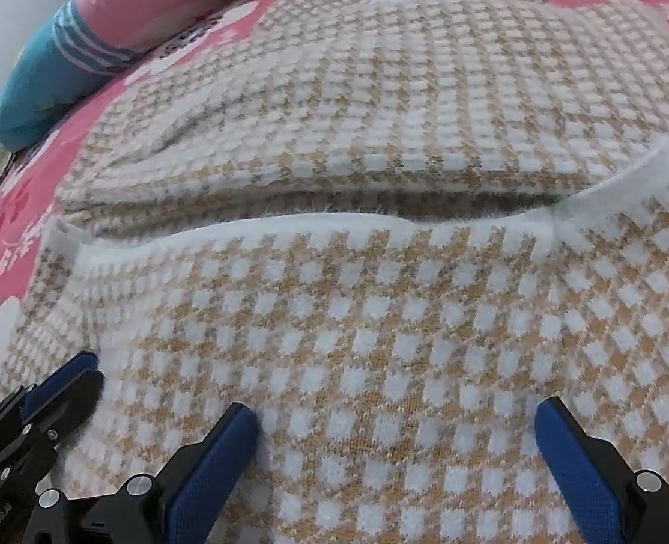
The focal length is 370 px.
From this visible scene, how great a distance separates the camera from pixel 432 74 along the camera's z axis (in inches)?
6.53

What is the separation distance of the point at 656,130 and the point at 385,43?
15.3cm

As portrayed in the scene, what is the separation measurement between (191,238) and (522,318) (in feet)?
0.45

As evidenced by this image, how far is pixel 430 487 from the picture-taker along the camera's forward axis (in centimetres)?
9.6

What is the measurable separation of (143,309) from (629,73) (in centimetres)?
27.2

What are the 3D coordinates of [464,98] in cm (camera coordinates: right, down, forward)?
(5.7, -8.2, 15.0)

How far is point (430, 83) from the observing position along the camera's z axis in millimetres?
163

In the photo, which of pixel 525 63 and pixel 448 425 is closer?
pixel 448 425

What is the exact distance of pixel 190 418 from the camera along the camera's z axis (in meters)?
0.12

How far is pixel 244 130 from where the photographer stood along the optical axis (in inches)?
6.85

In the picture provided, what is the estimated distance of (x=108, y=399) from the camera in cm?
14.2

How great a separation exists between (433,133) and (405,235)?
0.153ft

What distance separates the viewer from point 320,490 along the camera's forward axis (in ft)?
0.34

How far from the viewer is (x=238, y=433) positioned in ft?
0.34

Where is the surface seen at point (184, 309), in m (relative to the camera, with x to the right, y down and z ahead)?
(-0.060, 0.014, 0.137)

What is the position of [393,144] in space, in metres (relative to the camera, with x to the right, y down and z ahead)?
(0.022, -0.050, 0.137)

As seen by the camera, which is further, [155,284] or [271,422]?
[155,284]

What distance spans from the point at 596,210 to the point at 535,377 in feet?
0.23

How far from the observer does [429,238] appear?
125 millimetres

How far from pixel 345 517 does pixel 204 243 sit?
0.12 meters

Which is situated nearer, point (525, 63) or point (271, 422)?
point (271, 422)
